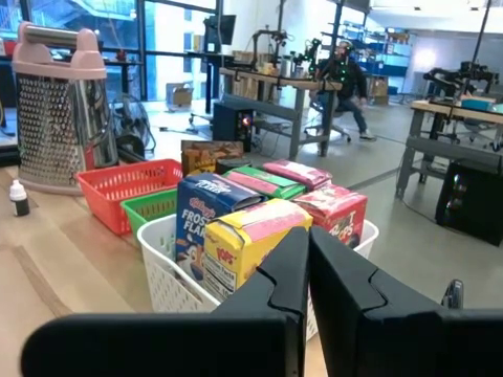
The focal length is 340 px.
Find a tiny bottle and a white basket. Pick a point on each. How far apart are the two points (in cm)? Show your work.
Tiny bottle: pixel (17, 190), depth: about 44.1 cm
White basket: pixel (173, 298), depth: about 26.6 cm
Offset across the image: about 27.6 cm
Depth offset = 44.1 - 26.6 = 17.5 cm
Straight-line distance = sqrt(offset across the image^2 + depth offset^2) = sqrt(27.6^2 + 17.5^2) = 32.7 cm
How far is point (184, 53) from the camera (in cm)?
373.1
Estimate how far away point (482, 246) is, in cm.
189.3
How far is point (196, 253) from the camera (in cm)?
29.1
